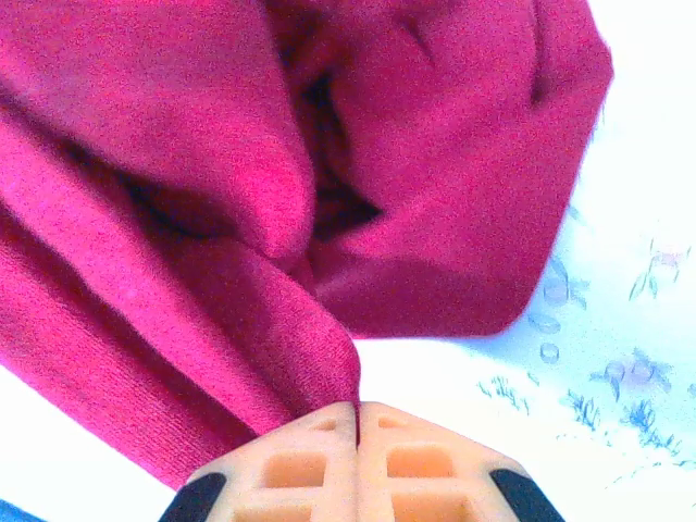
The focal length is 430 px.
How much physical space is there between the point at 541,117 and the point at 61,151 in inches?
5.44

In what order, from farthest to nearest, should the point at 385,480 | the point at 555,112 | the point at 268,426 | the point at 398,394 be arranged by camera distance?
the point at 398,394
the point at 555,112
the point at 268,426
the point at 385,480

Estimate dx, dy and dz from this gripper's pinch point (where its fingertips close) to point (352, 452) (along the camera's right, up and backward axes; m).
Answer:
(-0.001, 0.004, 0.024)

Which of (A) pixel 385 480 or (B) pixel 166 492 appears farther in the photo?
(B) pixel 166 492

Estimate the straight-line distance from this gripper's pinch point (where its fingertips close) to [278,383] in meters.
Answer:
0.020

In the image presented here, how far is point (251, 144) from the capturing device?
0.111 meters

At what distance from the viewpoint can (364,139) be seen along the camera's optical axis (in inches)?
5.69

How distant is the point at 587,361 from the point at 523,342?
2.3cm

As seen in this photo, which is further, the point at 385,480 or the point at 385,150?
the point at 385,150

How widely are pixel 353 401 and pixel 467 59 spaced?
0.119 metres

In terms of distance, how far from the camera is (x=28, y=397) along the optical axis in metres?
0.197

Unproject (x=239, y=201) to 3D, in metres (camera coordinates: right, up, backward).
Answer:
(-0.030, 0.016, -0.113)

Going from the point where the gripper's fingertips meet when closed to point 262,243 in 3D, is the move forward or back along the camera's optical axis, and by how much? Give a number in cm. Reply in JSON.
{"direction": "forward", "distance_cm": 2.1}

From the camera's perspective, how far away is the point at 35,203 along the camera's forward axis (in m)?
0.095

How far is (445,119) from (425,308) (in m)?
0.064

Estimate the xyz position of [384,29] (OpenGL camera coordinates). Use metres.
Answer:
(0.012, 0.080, -0.147)

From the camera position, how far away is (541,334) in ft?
0.514

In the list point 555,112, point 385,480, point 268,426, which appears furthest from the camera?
point 555,112

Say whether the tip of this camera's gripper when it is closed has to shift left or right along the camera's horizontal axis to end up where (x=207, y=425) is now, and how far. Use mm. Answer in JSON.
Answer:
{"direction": "left", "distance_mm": 34}

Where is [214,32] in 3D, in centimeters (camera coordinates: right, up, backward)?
(-3.6, 6.0, -11.1)

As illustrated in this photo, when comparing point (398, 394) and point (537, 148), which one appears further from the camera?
point (398, 394)

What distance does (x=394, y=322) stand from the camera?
0.497ft

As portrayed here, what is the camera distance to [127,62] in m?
0.104

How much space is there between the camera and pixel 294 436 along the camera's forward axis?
0.075 m

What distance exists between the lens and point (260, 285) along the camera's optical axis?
108 mm

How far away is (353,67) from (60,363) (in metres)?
0.125

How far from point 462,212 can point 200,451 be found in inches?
3.96
